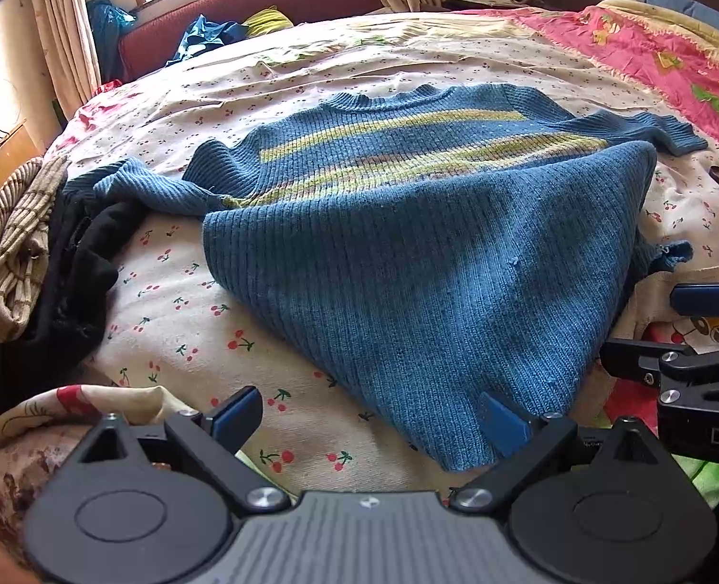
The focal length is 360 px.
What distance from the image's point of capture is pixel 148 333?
0.661 feet

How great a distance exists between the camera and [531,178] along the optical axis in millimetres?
180

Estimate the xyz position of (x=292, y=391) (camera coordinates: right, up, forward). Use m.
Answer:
(-0.035, -0.052, 0.181)

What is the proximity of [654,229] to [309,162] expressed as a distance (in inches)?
12.51

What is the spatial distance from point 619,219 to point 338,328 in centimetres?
17.0

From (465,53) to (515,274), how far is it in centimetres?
60.3

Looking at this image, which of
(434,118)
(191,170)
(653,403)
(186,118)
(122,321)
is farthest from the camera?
(186,118)

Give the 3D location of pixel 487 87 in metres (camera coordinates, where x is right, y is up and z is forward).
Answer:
(0.153, 0.251, 0.362)

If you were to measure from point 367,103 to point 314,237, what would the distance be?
25.6 cm

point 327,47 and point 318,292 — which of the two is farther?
point 327,47

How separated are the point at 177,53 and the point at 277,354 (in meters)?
2.069

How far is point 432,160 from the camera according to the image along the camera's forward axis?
29.8 centimetres

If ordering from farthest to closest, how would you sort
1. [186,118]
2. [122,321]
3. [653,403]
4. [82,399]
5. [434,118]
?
1. [186,118]
2. [434,118]
3. [122,321]
4. [82,399]
5. [653,403]

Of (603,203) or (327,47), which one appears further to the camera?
(327,47)

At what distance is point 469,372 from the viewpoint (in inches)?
6.18

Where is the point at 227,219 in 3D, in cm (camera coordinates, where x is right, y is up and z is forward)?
(-8.1, 4.5, 20.6)

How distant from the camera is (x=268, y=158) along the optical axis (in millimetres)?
336

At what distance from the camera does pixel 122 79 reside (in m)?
1.607

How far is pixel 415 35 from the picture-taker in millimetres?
667

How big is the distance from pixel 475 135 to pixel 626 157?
0.558 feet

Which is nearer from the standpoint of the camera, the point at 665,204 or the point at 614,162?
the point at 614,162

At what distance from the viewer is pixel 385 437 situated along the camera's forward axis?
16.7cm

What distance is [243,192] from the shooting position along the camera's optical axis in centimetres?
30.5
